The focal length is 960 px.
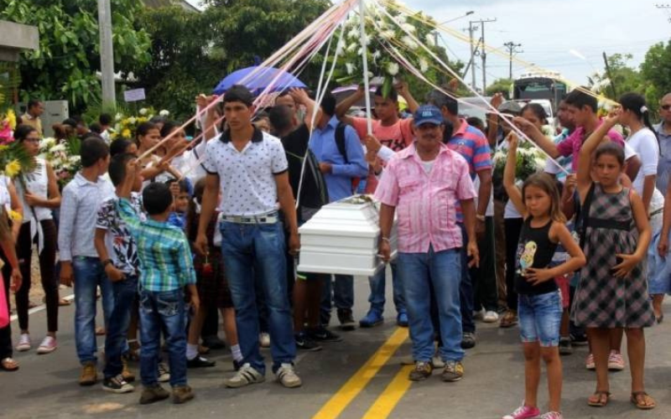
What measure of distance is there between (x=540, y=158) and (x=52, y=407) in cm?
466

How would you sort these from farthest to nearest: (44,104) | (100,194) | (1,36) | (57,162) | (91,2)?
(91,2)
(44,104)
(1,36)
(57,162)
(100,194)

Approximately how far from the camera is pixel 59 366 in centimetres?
802

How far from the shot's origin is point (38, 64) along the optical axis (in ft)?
68.7

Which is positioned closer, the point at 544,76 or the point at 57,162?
the point at 544,76

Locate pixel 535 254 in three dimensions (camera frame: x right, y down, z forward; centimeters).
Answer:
(125, 28, 602)

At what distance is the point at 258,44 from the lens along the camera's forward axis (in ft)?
99.0

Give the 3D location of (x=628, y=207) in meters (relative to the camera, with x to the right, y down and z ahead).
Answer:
(1.92, -0.01, 6.32)

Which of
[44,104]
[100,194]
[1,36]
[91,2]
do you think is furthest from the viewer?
[91,2]

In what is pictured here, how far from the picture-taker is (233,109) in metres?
6.84

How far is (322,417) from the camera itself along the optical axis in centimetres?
625

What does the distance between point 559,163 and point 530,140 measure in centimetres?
61

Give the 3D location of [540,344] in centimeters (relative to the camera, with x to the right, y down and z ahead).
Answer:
(127, 84, 598)

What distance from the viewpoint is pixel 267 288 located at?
705 centimetres

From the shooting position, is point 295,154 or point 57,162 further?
point 57,162

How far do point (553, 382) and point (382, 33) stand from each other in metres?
3.36

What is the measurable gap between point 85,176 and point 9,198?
85 centimetres

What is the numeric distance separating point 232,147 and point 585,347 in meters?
3.42

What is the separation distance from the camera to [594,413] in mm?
6207

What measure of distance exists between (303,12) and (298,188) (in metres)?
22.8

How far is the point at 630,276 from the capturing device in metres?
6.32

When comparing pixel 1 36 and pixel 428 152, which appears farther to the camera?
pixel 1 36

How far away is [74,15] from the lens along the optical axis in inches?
900
